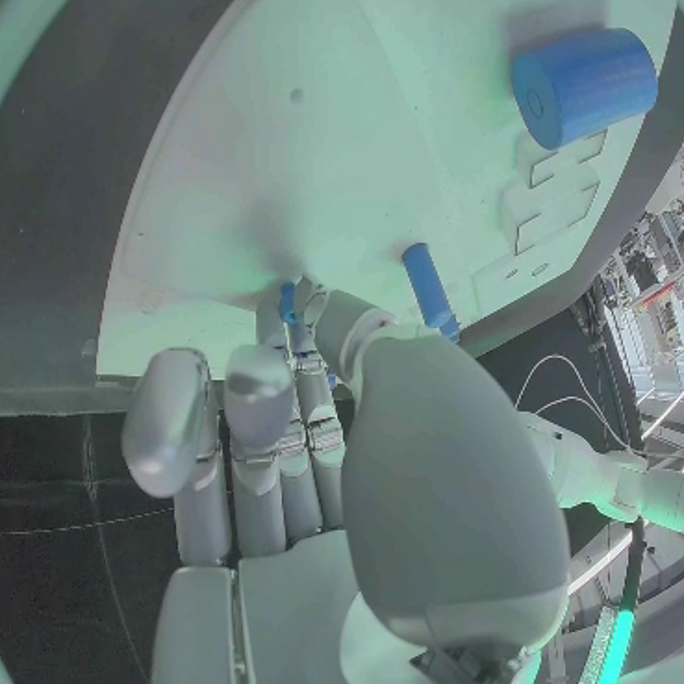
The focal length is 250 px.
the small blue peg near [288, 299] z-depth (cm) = 13
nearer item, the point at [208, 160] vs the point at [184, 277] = point at [208, 160]
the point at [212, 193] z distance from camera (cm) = 9
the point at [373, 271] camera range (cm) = 17
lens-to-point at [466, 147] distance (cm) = 10
